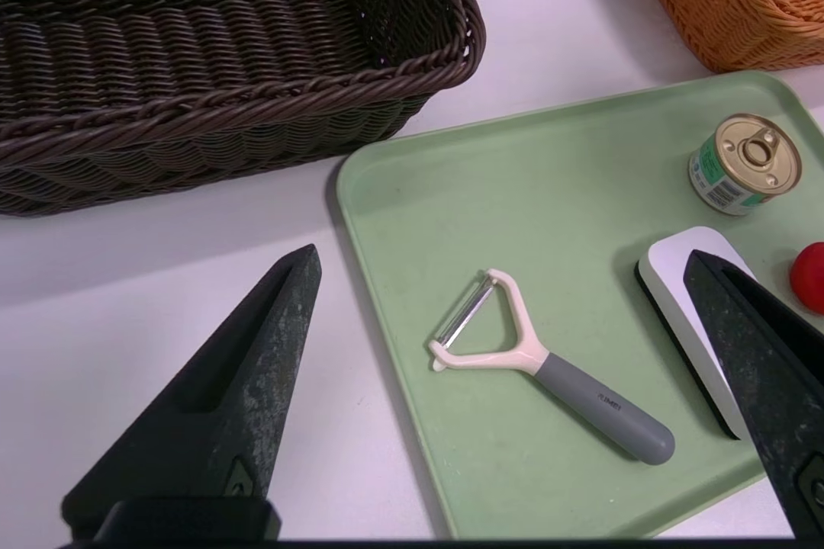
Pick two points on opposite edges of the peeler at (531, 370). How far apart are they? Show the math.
Actual span ≈ 13.3 cm
Endpoints: (458, 312), (649, 464)
Apparent span = √((649 − 458)² + (464 − 312)²) = 244 px
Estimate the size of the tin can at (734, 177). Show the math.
Actual span ≈ 7.3 cm
Endpoints: (708, 204), (782, 130)
Apparent span = √((782 − 708)² + (204 − 130)²) = 105 px
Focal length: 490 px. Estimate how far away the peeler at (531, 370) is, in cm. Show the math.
Distance from the camera = focal length × actual span ÷ apparent span = 490 × 13.3 ÷ 244 = 26.7 cm
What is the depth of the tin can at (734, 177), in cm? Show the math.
Distance from the camera = focal length × actual span ÷ apparent span = 490 × 7.3 ÷ 105 = 34.1 cm
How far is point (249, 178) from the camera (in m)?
0.304
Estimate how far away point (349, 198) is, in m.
0.307
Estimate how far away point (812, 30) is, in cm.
32.3
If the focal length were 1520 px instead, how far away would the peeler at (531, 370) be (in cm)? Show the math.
Distance from the camera = focal length × actual span ÷ apparent span = 1520 × 13.3 ÷ 244 = 82.9 cm
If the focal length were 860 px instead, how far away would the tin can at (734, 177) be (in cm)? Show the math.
Distance from the camera = focal length × actual span ÷ apparent span = 860 × 7.3 ÷ 105 = 59.8 cm
